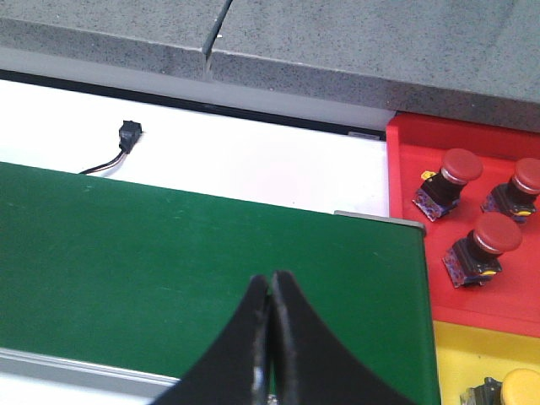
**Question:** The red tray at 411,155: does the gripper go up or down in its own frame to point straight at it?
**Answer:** In the tool frame, pointing straight at the red tray at 411,155 requires the gripper to move down.

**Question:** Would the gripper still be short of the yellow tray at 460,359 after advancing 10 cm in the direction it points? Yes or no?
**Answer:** yes

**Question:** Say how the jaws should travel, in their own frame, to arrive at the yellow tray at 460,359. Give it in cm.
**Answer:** It's 15.9 cm to the right, 18.6 cm down and 18.7 cm forward.

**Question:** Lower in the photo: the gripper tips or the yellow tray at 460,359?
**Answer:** The yellow tray at 460,359 is lower in the photo.

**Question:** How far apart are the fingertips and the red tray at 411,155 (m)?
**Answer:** approx 0.425 m

